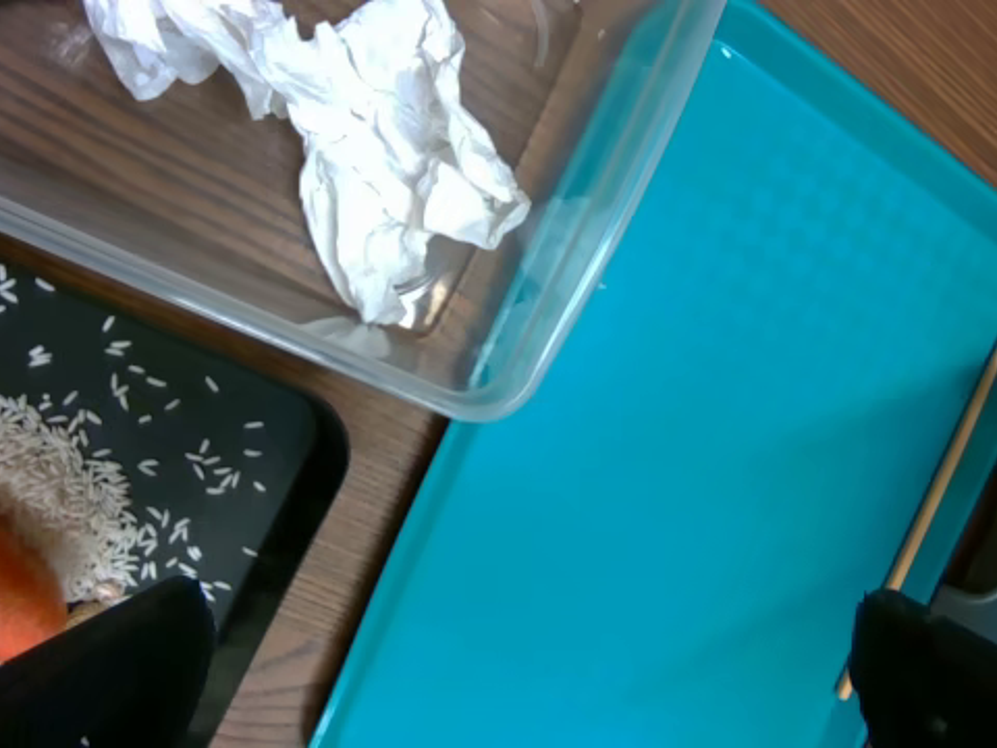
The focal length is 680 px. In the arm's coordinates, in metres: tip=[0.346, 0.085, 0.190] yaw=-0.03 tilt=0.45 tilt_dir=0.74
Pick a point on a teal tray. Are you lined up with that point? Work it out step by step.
Teal tray: pixel (649, 541)
Spot straight below the gripper: (375, 387)
Error right in the image ≈ 0.132 m
Error up in the image ≈ -0.083 m
Image right, in the arm's axes = (cos(yaw), sin(yaw)) = (cos(-0.03), sin(-0.03)) = (1.000, -0.030)
Image up, in the arm's axes = (-sin(yaw), cos(yaw)) = (0.030, 1.000)
Move = error right · image right + error up · image up = 0.132 · (1.000, -0.030) + (-0.083) · (0.030, 1.000) = (0.130, -0.087) m
Target = tip + move = (0.346, 0.085) + (0.130, -0.087) = (0.476, -0.002) m
Distance to move = √(0.130² + (-0.087)²) = 0.156 m
Lined up (within 0.02 m)? 0.156 ≥ 0.02, so no
